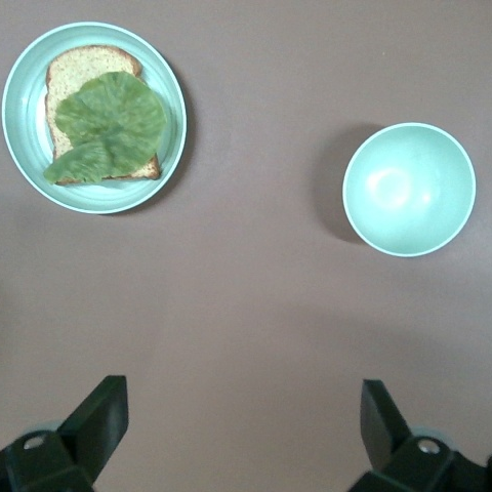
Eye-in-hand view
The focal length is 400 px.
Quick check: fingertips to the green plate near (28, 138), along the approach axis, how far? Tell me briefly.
Estimated 11.2 inches.
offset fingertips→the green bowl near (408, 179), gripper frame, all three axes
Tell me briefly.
6.5 inches right, 4.6 inches up and 11.5 inches forward, gripper frame.
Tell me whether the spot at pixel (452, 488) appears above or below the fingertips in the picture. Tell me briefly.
In the picture, the spot at pixel (452, 488) is below the fingertips.
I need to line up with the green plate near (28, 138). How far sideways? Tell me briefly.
That's 10.1 inches left.
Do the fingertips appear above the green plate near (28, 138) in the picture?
No.
